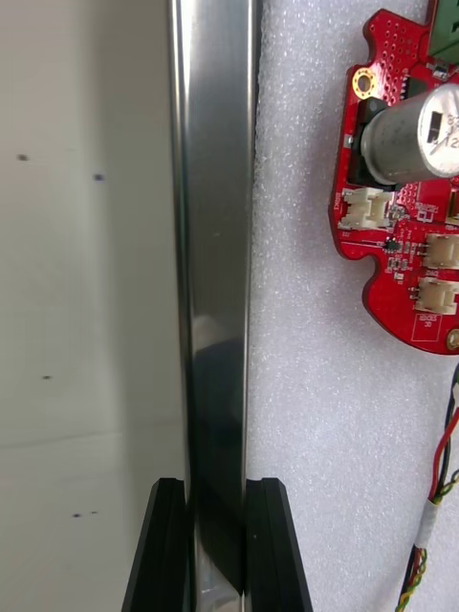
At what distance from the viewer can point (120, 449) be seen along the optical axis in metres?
0.134

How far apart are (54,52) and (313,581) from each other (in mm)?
245

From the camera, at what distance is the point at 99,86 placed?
0.324ft

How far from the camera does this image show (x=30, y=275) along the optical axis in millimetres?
108

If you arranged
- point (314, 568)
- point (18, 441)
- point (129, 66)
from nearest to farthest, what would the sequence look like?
point (129, 66) < point (18, 441) < point (314, 568)

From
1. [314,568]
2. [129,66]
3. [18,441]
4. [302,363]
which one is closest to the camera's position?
[129,66]

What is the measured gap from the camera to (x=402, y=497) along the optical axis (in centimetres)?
18.6

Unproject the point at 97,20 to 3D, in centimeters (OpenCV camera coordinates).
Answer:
(-3.1, -7.2, 9.4)

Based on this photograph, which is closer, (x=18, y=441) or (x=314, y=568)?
(x=18, y=441)

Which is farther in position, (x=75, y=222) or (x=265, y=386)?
(x=265, y=386)

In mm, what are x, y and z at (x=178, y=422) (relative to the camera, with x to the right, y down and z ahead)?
(-15, 42, 136)

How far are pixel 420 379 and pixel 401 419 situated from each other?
0.020 m

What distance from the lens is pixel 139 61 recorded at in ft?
0.328

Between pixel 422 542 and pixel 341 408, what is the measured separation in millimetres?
110

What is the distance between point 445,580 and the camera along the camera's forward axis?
0.223 meters

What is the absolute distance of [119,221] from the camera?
110mm

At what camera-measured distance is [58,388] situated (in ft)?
0.398

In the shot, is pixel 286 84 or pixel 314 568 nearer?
pixel 286 84

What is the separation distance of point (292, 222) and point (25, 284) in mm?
86

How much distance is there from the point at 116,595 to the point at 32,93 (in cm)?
18.4

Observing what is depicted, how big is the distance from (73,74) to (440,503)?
0.244 m

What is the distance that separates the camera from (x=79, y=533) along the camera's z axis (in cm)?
14.2

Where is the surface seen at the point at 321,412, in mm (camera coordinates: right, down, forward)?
(41, 44, 155)
